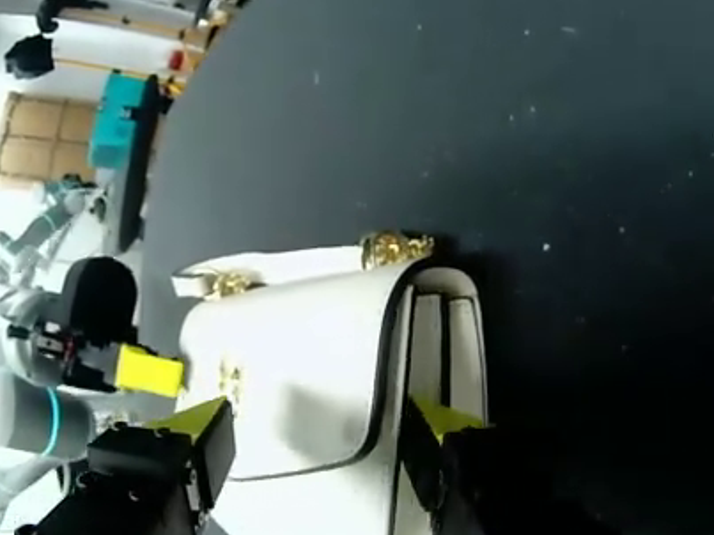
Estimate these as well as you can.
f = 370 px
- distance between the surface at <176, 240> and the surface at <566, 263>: 45.8 cm
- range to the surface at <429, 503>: 8.1 cm
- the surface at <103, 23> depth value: 213.5 cm
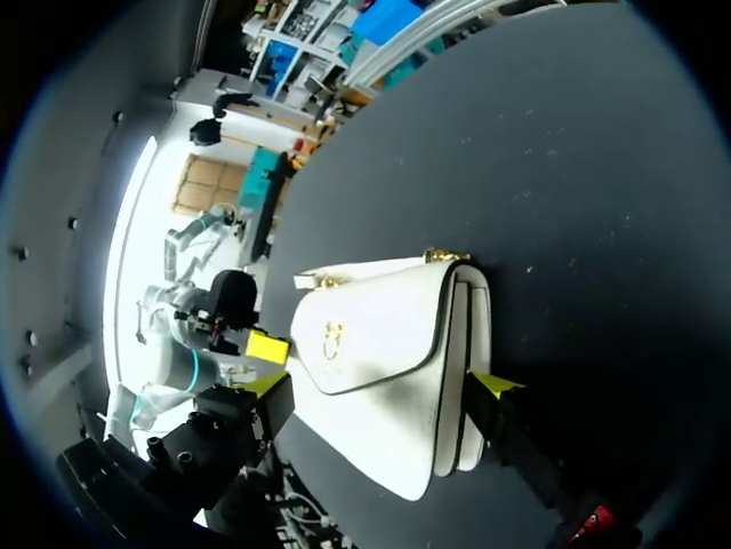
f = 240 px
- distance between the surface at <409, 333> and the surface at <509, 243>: 8.6 cm
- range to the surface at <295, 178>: 65.8 cm
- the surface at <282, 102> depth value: 249.8 cm
